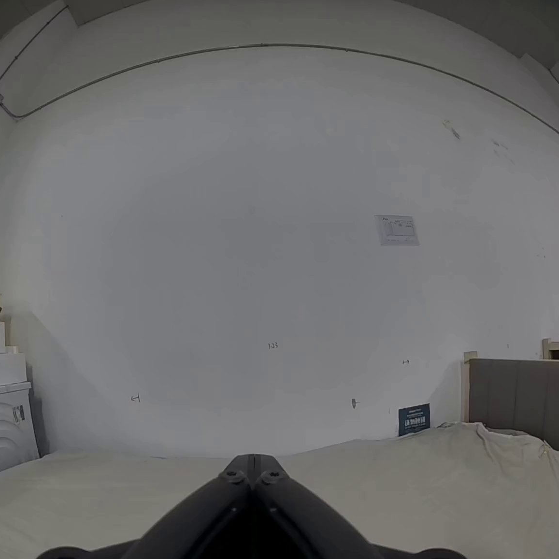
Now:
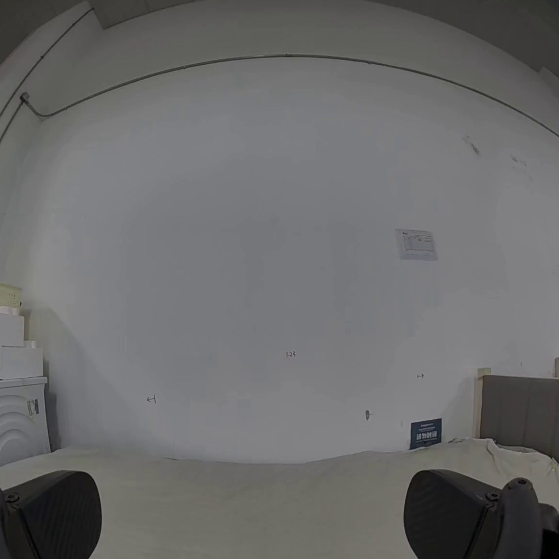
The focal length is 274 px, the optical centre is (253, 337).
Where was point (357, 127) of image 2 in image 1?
[334, 114]
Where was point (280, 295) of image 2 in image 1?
[260, 286]
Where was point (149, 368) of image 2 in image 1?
[131, 367]
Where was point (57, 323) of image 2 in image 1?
[38, 326]
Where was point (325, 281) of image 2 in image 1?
[305, 270]
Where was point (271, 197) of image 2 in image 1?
[247, 187]
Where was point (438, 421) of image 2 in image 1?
[426, 406]
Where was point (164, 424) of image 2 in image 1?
[150, 423]
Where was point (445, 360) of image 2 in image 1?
[430, 345]
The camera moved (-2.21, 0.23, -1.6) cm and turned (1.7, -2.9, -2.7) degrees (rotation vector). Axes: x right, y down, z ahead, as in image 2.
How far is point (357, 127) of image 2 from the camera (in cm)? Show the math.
Match in image 1: (334, 114)
Lens distortion: too large to triangulate
Estimated depth ≈ 122.9 cm
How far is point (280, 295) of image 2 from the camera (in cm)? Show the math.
Match in image 1: (260, 286)
Lens distortion: small
Without the rotation = (260, 286) rotated by (-1.7, 2.9, 2.7) degrees = (276, 295)
Disparity in x = 276 − 280 = -4 px, too small to triangulate
Estimated depth ≈ 118.7 cm
